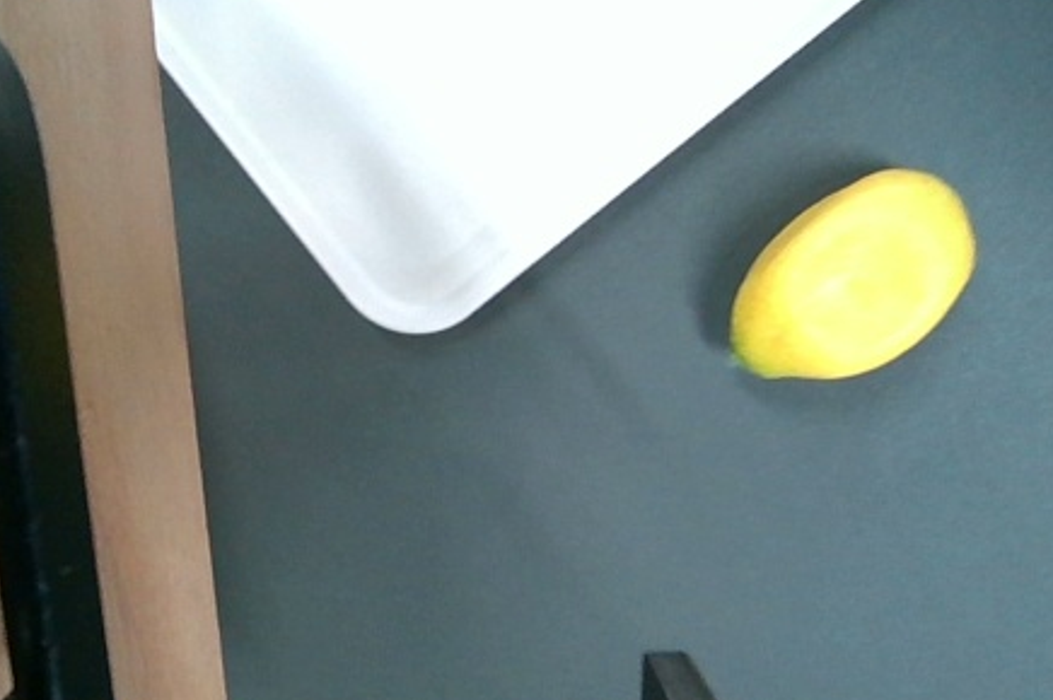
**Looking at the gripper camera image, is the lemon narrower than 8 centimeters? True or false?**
True

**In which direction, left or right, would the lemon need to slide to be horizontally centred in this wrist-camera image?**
Left

